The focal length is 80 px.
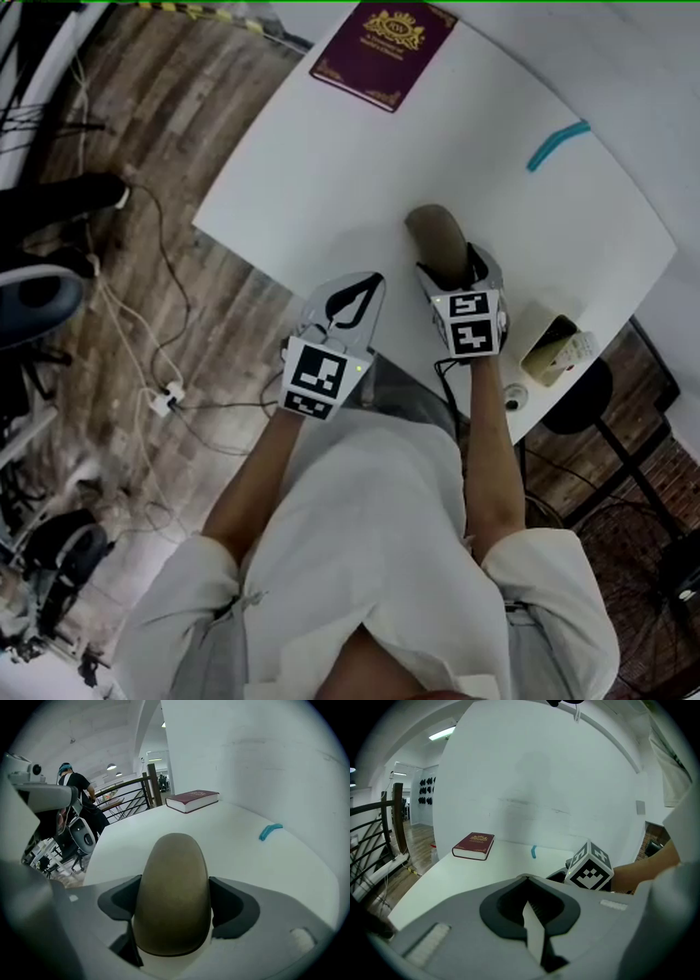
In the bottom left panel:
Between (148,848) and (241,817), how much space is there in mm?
306

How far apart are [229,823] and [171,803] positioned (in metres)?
0.256

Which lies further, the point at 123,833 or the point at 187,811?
the point at 187,811

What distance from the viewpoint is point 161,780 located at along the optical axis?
407.6 cm

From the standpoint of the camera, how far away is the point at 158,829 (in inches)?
9.61

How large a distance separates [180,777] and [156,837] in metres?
0.650

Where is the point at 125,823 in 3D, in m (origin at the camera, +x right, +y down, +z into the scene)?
(-0.214, -0.060, 0.319)

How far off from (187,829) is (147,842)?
11.0 centimetres

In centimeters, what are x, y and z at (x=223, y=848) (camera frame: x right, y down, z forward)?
(9.6, 2.2, 15.4)

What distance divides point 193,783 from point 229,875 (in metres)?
0.592

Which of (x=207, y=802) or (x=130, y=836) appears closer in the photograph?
(x=130, y=836)

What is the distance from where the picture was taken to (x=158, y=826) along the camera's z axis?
0.260 m

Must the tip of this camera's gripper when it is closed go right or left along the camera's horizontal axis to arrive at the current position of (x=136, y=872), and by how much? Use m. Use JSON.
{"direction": "left", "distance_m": 0.064}

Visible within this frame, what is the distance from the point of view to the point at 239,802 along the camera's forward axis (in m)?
0.289

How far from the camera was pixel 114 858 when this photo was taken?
0.566 feet

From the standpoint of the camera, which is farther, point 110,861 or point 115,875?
point 110,861

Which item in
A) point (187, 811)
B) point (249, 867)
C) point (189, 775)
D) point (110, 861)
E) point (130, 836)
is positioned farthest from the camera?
point (189, 775)

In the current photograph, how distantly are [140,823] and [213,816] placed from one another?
263mm

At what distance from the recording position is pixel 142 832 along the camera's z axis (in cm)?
24.5

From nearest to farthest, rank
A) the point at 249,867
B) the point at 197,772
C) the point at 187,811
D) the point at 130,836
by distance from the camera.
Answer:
the point at 249,867 → the point at 130,836 → the point at 187,811 → the point at 197,772

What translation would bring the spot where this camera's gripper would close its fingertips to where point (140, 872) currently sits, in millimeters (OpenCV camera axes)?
(-56, 11, 31)

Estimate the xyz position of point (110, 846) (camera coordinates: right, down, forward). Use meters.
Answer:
(-0.195, 0.027, 0.210)

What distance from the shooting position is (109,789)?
1.211 m

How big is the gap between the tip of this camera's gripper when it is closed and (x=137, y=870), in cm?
7.3

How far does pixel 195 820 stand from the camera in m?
0.253

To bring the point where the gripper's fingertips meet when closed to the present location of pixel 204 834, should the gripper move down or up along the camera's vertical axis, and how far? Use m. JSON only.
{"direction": "up", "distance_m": 0.062}

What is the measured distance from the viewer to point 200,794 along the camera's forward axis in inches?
13.37
